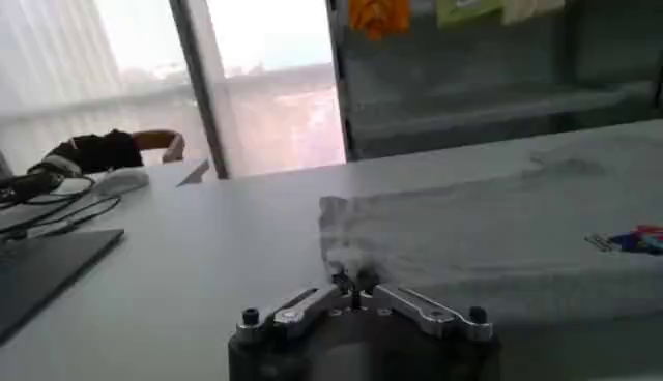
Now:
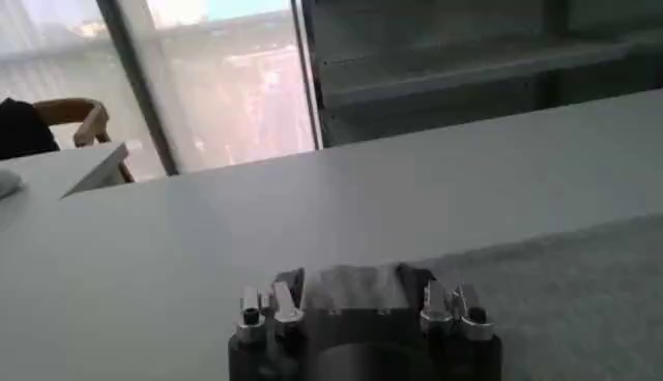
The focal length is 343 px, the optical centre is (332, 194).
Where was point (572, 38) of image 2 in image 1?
[575, 87]
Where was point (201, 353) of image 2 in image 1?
[262, 244]
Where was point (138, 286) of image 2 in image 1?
[228, 222]
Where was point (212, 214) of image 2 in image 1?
[268, 194]
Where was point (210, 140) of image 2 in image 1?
[261, 167]
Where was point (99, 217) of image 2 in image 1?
[201, 195]
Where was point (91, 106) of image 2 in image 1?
[173, 136]
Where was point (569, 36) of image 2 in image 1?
[573, 85]
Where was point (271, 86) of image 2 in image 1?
[315, 123]
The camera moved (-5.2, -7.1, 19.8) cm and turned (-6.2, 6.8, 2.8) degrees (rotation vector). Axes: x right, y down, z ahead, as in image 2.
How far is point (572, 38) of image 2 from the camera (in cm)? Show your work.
Same point in image 1: (575, 87)
Lens distortion: small
Without the rotation = (575, 87) rotated by (6.2, -6.8, -2.8) degrees = (521, 44)
Shift in x = 521 - 572 = -51 px
Pixels from centre = 521 - 332 = 189 px
Depth = (focal length * move right - pixels from centre * move ahead) / shift = (343 * (-5.2) - 189 * 19.8) / (-51) = (-1783.6 - 3742.2) / (-51) = -5525.8 / (-51) = 108.3 cm
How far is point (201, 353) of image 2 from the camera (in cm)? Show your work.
Same point in image 1: (262, 244)
Lens distortion: small
Without the rotation = (262, 244) rotated by (6.2, -6.8, -2.8) degrees = (221, 212)
Shift in y = 212 - 353 = -141 px
Pixels from centre = 212 - 194 = 18 px
Depth = (focal length * move down - pixels from centre * move ahead) / shift = (343 * (-7.1) - 18 * 19.8) / (-141) = (-2435.3 - 356.4) / (-141) = -2791.7 / (-141) = 19.8 cm
